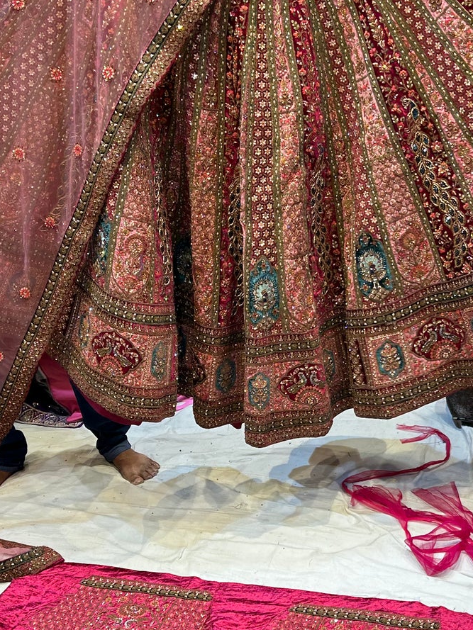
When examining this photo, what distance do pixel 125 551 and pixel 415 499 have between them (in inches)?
28.0

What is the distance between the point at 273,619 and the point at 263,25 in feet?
4.11

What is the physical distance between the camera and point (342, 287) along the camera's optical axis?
7.59 ft

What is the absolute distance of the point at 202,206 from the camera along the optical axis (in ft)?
7.49

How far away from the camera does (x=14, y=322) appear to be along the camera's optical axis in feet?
7.17

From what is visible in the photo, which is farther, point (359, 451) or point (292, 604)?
point (359, 451)

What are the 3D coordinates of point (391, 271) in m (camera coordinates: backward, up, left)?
(-2.25, 0.09, -0.34)

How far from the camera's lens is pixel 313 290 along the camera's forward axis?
2231 millimetres

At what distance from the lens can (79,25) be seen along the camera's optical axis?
2145 millimetres

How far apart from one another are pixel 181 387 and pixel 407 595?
2.36 feet

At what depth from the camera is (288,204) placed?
220 centimetres

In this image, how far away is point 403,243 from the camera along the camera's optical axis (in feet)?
7.34

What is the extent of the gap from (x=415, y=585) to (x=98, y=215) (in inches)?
41.0

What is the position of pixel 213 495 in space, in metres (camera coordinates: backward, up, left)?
(-2.55, -0.46, 0.06)

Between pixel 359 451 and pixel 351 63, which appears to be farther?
pixel 359 451

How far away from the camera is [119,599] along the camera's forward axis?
6.87 ft

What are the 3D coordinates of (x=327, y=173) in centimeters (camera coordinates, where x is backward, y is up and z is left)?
(-227, 31, -20)

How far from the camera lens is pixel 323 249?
2290 millimetres

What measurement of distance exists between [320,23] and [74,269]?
0.75 metres

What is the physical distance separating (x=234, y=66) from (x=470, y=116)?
0.52 meters

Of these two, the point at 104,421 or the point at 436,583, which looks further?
the point at 104,421
